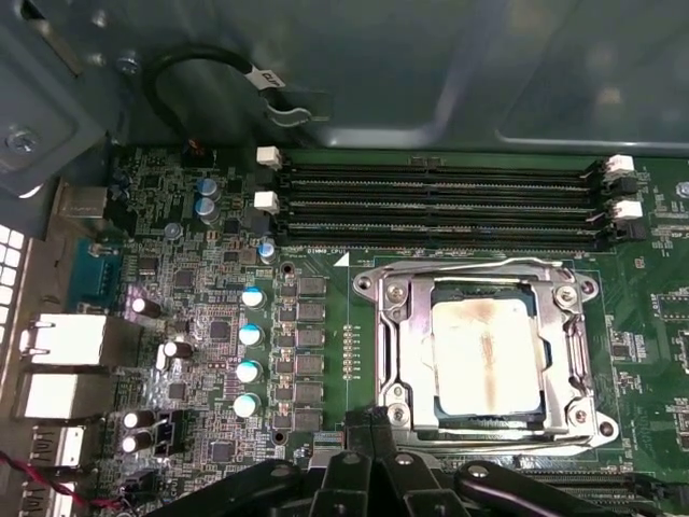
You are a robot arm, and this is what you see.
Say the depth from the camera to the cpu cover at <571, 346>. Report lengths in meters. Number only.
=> 0.168
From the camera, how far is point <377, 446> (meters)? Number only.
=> 0.121
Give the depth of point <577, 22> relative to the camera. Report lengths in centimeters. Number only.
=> 12.7
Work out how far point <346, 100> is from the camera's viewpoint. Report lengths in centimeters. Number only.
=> 16.8
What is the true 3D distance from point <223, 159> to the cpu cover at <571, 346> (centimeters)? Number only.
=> 16.6
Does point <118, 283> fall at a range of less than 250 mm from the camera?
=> Yes.
